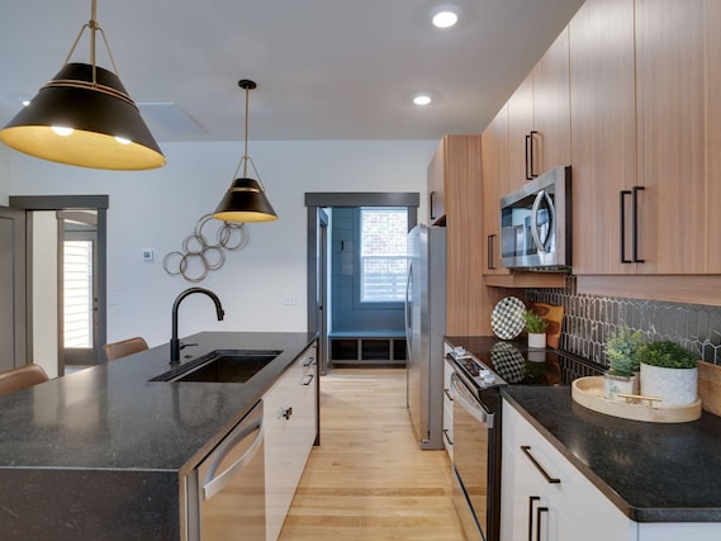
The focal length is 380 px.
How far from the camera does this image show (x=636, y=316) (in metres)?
1.59

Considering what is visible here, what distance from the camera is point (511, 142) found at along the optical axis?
204 centimetres

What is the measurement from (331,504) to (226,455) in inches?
50.9

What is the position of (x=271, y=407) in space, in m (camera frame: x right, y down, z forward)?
(-0.36, 0.57, 1.59)

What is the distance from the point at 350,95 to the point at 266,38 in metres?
0.82

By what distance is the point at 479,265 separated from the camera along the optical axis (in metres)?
2.66

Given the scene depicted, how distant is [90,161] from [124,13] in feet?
3.39

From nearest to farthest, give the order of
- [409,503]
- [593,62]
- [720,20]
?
[720,20]
[593,62]
[409,503]

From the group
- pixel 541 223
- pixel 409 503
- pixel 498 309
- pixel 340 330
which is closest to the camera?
pixel 541 223

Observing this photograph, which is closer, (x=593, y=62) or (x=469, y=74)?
(x=593, y=62)

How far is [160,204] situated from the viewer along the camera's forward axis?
400 centimetres

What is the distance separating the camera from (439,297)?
2.66m

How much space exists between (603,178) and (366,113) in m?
2.35

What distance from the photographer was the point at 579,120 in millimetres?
1349

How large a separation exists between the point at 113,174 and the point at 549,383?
436 cm

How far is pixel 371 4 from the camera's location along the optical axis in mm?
1884

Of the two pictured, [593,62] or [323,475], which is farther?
[323,475]

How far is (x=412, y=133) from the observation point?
11.9 feet

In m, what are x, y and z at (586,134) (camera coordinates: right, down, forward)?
(0.79, -0.47, 1.30)

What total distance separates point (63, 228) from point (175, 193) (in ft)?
6.07

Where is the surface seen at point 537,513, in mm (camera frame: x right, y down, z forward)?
(532, 727, 1120)

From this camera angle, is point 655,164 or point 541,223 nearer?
point 655,164

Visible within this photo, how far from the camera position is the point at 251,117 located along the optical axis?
332cm
